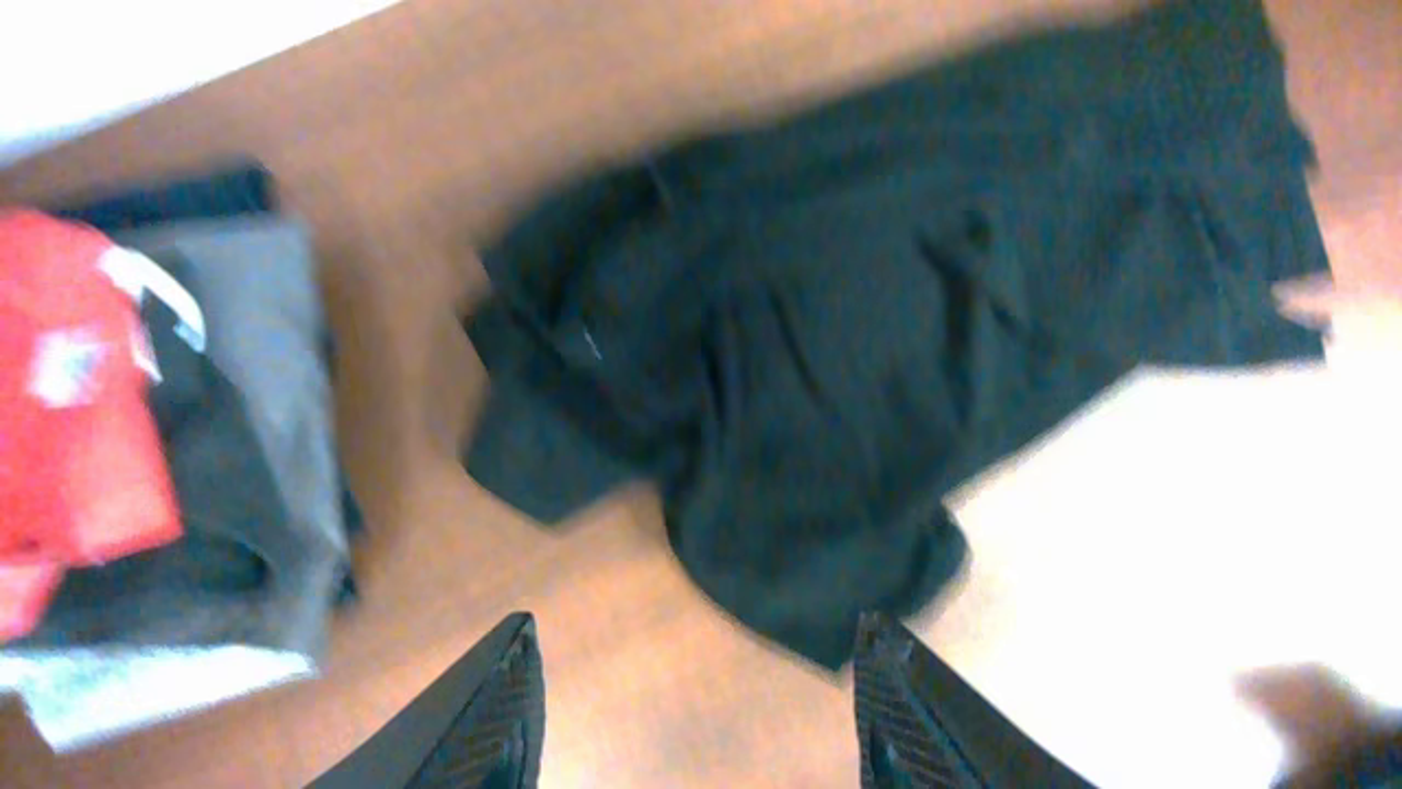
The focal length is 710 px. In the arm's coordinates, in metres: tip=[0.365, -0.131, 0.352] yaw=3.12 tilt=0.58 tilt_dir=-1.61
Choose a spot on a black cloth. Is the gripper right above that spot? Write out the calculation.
Black cloth: at (816, 307)
Where the gripper would land: (694, 523)
Gap right in the image ≈ 0.077 m
Gap up in the image ≈ 0.136 m
Image right, in the arm's axes = (cos(yaw), sin(yaw)) = (cos(3.12), sin(3.12)) = (-1.000, 0.022)
Image up, in the arm's axes = (-sin(yaw), cos(yaw)) = (-0.022, -1.000)
Move = gap right × image right + gap up × image up = 0.077 × (-1.000, 0.022) + 0.136 × (-0.022, -1.000) = (-0.080, -0.134) m
New position = tip + move = (0.365, -0.131) + (-0.080, -0.134) = (0.285, -0.265) m
Distance to move = √((-0.080)² + (-0.134)²) = 0.156 m
Lined up (within 0.02 m)? 0.156 ≥ 0.02, so no
